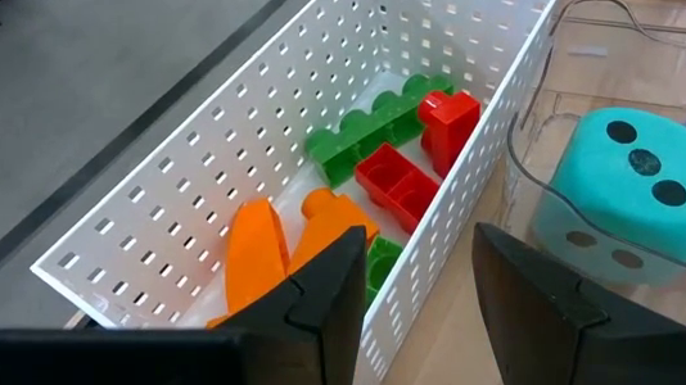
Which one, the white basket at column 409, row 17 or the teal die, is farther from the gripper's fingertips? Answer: white basket
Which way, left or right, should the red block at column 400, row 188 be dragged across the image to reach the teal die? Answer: right
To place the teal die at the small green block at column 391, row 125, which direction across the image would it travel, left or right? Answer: left
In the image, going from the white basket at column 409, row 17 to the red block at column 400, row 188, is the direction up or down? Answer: down
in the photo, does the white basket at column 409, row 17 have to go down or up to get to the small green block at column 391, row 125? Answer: down
